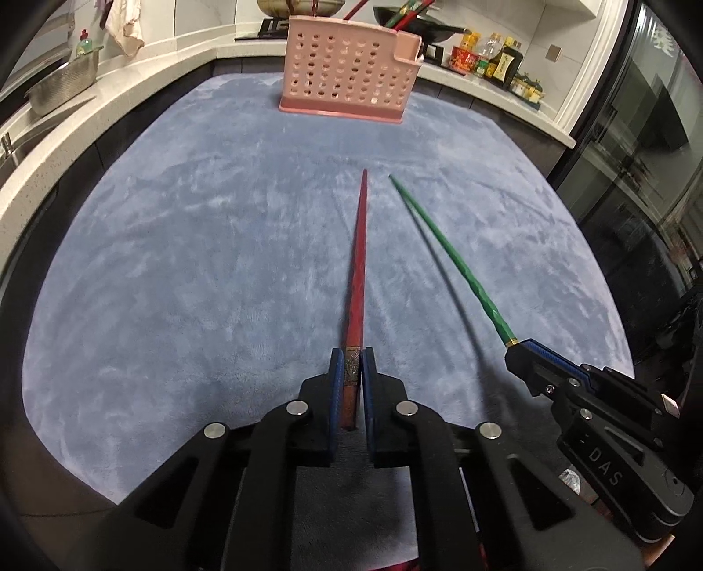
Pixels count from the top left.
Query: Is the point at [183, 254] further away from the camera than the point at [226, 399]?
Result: Yes.
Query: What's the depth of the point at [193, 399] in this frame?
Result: 12.4 centimetres.
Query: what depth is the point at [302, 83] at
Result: 28.1 centimetres.
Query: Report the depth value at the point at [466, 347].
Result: 17.4 centimetres.
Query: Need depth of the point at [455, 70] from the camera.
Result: 64.5 centimetres.
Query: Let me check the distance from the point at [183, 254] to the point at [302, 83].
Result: 27.5 centimetres.
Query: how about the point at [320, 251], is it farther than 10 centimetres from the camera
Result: Yes.
